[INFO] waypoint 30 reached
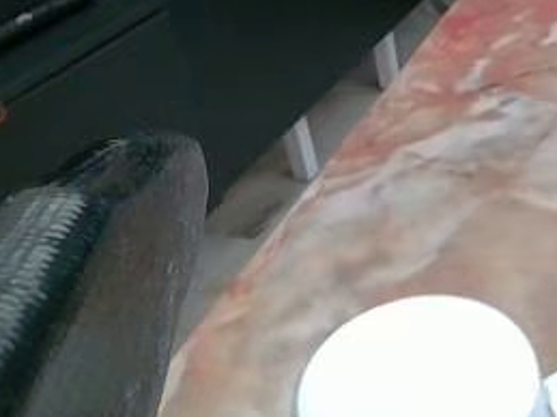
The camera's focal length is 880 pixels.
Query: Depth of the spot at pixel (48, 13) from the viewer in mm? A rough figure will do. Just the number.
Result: 1153
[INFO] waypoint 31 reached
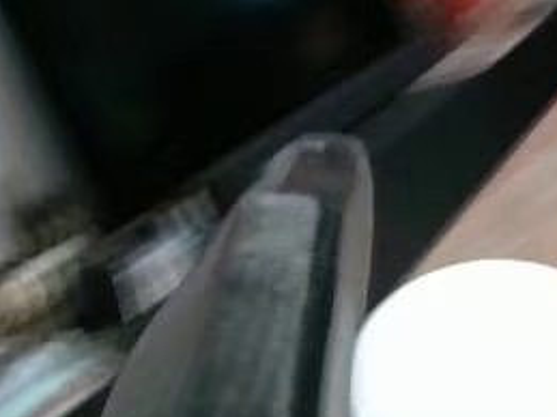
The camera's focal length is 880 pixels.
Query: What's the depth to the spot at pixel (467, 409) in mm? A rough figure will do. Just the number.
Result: 74
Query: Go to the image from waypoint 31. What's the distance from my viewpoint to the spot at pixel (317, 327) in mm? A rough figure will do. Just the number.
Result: 66
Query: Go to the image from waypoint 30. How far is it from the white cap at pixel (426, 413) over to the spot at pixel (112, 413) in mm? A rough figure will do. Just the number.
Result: 35
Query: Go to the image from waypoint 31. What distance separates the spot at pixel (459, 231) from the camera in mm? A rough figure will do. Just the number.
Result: 542
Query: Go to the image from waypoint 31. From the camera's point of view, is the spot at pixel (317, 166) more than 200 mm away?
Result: No.
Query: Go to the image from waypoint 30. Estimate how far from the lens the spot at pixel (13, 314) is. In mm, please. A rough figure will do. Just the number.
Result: 67
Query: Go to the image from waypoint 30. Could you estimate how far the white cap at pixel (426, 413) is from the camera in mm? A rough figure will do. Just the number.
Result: 96
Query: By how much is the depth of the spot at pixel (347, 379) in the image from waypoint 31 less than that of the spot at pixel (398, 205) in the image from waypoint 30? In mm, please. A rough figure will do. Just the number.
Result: 301
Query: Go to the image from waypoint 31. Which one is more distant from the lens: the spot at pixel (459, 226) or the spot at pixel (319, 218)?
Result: spot at pixel (459, 226)
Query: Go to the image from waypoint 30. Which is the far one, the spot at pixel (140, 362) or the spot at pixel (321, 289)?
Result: spot at pixel (321, 289)
